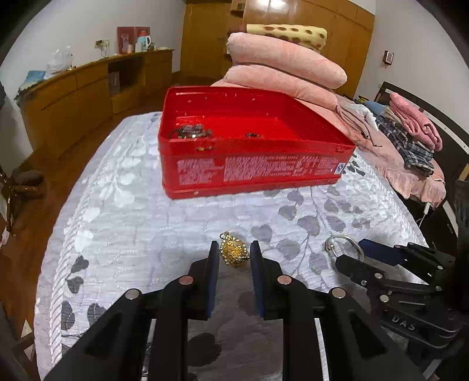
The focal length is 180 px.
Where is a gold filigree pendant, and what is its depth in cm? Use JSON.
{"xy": [234, 254], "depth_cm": 13.1}
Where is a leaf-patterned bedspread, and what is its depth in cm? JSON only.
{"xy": [123, 223], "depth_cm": 15.1}
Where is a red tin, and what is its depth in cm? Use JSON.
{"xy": [255, 173], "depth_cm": 18.4}
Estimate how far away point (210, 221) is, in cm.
17.0
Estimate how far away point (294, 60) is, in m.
0.647
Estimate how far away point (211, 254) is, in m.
0.105
